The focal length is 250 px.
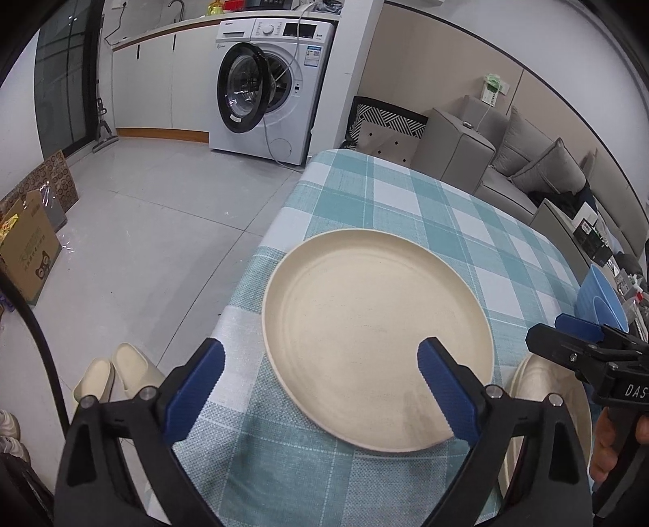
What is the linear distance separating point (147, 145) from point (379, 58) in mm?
1734

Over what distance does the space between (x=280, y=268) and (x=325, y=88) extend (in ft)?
3.945

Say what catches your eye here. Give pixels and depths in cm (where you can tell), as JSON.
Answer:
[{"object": "grey sofa", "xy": [523, 162], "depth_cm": 106.3}, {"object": "cardboard box", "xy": [29, 243]}, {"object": "cream plate", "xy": [377, 337], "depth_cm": 19.2}, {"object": "washing machine", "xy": [268, 85], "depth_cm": 81.1}]

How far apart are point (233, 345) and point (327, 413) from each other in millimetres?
80

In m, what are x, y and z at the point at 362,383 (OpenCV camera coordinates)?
(0.029, 0.082, 0.165)

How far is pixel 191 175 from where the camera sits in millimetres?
1121

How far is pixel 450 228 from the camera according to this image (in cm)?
34.6

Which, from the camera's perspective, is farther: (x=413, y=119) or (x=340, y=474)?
(x=413, y=119)

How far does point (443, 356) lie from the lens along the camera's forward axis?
0.092m

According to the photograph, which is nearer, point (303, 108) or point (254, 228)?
point (254, 228)

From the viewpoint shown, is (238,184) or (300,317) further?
(238,184)

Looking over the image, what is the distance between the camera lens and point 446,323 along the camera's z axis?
21.0cm

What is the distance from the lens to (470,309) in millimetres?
208

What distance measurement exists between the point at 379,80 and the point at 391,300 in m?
1.715

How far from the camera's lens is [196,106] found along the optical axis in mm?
1195

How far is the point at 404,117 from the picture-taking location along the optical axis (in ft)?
4.633

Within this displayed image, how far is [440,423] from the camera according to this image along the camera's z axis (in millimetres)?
144

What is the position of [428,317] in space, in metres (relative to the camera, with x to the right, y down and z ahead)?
(0.097, 0.044, 0.213)
